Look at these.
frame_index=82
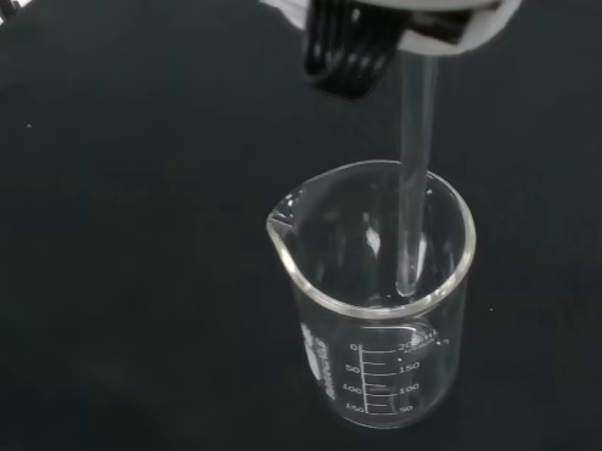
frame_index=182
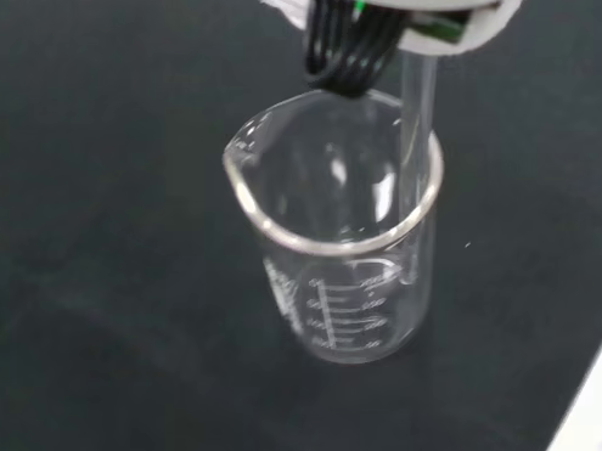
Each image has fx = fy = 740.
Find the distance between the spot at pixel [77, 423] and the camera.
It's about 0.31 meters away.
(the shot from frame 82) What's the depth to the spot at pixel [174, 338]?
It's roughly 0.35 meters from the lens.
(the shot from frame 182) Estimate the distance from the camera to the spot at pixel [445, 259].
Estimated at 0.33 meters.
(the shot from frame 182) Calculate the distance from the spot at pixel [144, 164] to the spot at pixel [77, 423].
Looks like 0.13 meters.
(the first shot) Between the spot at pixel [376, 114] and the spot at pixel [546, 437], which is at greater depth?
The spot at pixel [376, 114] is the farther one.
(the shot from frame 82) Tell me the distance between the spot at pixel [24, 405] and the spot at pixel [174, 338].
Around 0.07 meters, point to point.
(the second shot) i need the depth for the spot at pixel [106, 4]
It's 0.45 meters away.
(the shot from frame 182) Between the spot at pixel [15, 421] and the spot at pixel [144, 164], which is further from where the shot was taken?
The spot at pixel [144, 164] is more distant.
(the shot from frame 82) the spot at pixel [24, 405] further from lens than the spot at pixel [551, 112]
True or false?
False.
